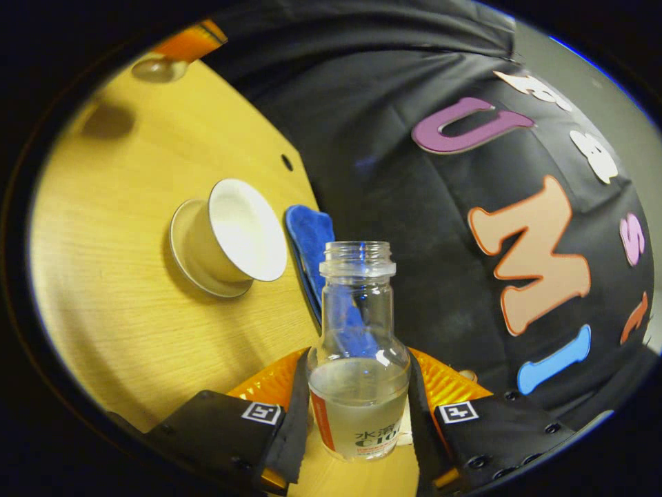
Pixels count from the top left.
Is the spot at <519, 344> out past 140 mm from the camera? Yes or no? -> Yes.
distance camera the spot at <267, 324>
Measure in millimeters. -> About 230 mm.
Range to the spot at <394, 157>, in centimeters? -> The depth is 49.7 cm.
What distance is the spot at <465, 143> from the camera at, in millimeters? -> Roughly 386 mm.
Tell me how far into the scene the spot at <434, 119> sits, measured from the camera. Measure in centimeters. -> The spot at <434, 119> sits about 41.4 cm away.
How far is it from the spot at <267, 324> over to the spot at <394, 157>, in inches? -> I'd say 20.9 in.
